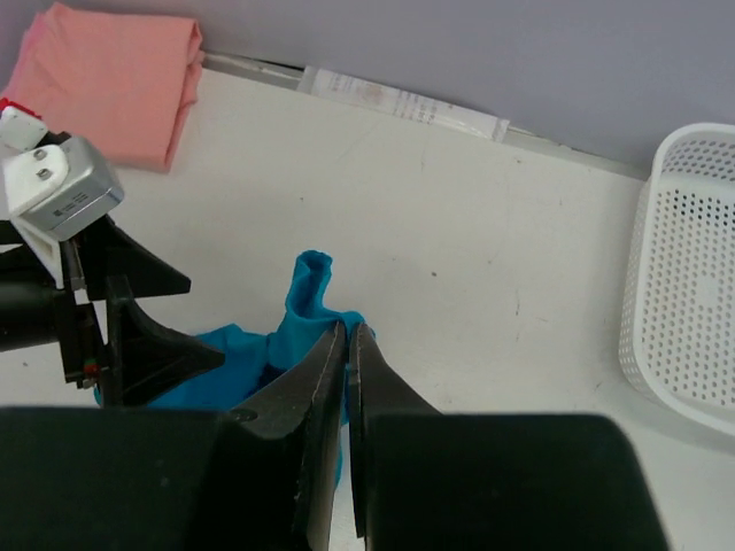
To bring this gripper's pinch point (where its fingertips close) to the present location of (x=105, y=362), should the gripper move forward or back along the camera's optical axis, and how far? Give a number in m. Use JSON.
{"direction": "forward", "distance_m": 0.121}

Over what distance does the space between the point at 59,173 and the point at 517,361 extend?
1.592ft

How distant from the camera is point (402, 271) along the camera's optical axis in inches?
22.90

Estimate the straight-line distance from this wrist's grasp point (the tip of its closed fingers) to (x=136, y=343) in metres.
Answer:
0.186

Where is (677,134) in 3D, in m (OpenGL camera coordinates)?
(0.364, 0.174, -0.523)

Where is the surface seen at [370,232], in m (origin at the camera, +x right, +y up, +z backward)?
(0.003, 0.066, -0.600)

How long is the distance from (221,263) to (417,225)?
0.871 feet

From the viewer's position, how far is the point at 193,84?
2.203 ft

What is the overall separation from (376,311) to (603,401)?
0.288 meters

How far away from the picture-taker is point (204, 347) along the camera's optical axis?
0.323 m

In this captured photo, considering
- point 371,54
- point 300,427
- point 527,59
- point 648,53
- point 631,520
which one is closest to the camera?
point 631,520

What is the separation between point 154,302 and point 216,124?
0.278m

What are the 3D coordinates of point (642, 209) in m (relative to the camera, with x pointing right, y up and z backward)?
(0.336, 0.089, -0.545)

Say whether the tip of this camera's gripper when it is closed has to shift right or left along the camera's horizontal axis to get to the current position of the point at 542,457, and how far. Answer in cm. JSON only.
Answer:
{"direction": "right", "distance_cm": 1.8}

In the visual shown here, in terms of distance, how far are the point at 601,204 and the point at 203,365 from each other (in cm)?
53.5

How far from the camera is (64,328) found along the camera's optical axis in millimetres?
262

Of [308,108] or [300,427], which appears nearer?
[300,427]

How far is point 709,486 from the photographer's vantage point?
49.0cm

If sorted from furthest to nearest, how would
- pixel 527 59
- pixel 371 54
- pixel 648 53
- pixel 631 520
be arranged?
pixel 371 54
pixel 527 59
pixel 648 53
pixel 631 520

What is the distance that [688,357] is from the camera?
1.733 feet

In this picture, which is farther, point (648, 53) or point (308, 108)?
point (308, 108)

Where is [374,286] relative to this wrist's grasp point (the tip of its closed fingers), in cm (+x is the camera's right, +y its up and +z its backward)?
(1.5, 1.1, -42.8)

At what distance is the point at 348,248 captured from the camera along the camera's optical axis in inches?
23.40

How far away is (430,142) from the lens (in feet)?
2.096

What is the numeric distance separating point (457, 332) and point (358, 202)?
21.8 cm

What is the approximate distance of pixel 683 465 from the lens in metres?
0.497
